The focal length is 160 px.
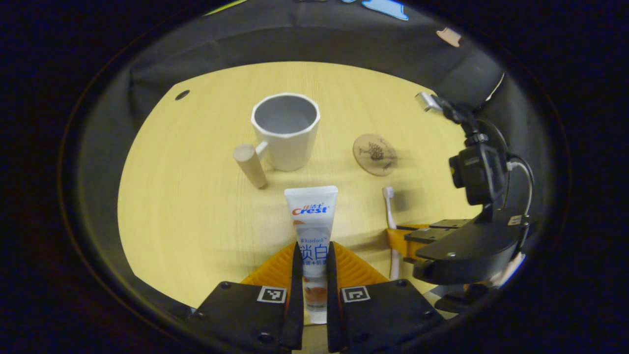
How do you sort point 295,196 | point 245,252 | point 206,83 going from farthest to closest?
point 206,83 > point 245,252 > point 295,196

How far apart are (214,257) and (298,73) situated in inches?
22.37

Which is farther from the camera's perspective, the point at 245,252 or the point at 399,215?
the point at 399,215

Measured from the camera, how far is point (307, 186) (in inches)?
10.29

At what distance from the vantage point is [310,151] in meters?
0.249

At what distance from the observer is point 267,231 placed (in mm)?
225

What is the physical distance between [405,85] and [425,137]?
323 mm

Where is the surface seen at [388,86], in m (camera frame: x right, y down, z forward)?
(0.261, -0.371, 0.415)

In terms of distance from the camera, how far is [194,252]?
188 millimetres

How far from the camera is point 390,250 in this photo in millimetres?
234

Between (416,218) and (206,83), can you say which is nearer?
(416,218)

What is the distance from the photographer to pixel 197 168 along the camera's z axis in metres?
0.243

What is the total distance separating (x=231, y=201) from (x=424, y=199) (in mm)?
380

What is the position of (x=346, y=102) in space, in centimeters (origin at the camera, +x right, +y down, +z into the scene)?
(8.0, -22.1, 34.7)

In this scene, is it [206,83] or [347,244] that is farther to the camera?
[206,83]

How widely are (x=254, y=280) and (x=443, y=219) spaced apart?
1.267 feet

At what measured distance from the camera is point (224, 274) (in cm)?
18.5

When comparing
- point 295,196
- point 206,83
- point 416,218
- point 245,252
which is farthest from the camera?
point 206,83

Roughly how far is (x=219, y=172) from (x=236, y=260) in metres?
0.177

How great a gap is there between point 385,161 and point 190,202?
39.6 cm

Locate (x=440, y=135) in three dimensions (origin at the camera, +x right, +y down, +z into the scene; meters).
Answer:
(0.408, -0.160, 0.366)

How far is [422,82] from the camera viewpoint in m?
0.480

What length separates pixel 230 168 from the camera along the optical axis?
25.2 cm
